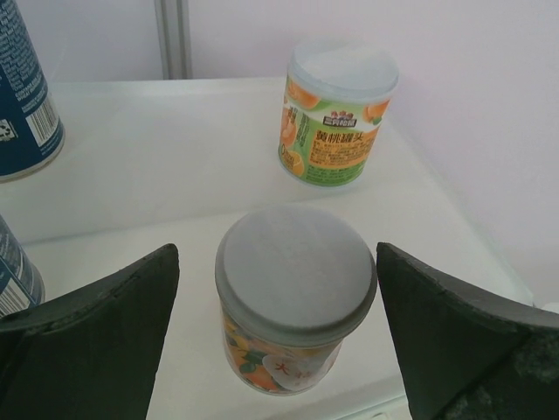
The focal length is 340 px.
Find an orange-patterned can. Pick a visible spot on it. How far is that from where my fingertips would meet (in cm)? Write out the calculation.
Where the fingertips would meet: pixel (277, 253), depth: about 14.9 cm
Orange-patterned can: pixel (342, 82), depth: about 20.8 cm
Forward = object depth - fingertip depth = 20.8 - 14.9 = 5.9 cm
Right of the fingertips: about 4.0 cm
Down from the fingertips: about -9.7 cm
Total distance = sqrt(forward^2 + right^2 + down^2) = sqrt(5.9^2 + 4.0^2 + (-9.7)^2) = 12.0 cm
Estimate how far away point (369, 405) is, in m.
0.17
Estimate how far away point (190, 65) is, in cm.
51.9
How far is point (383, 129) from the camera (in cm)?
32.4
